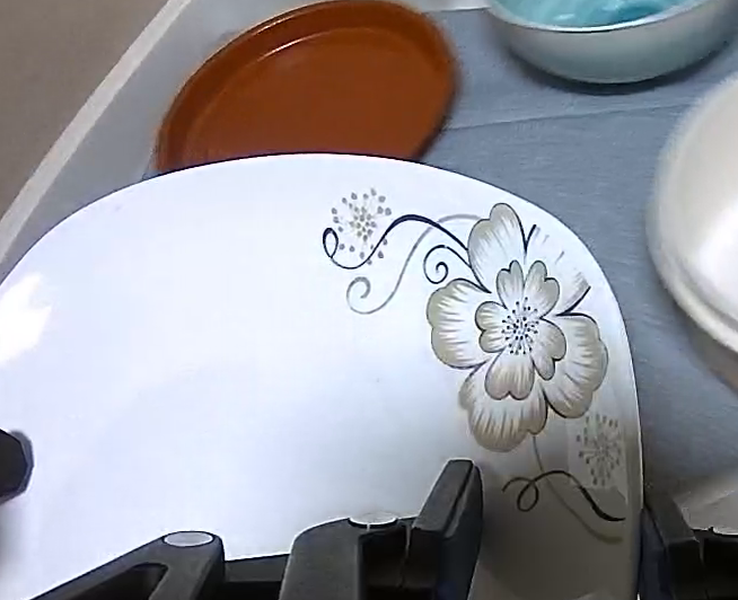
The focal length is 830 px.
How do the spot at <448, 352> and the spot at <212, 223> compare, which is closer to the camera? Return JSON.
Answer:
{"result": "spot at <448, 352>"}
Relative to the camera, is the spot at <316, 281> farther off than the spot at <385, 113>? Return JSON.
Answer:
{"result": false}
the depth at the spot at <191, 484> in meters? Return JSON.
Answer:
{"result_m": 0.185}
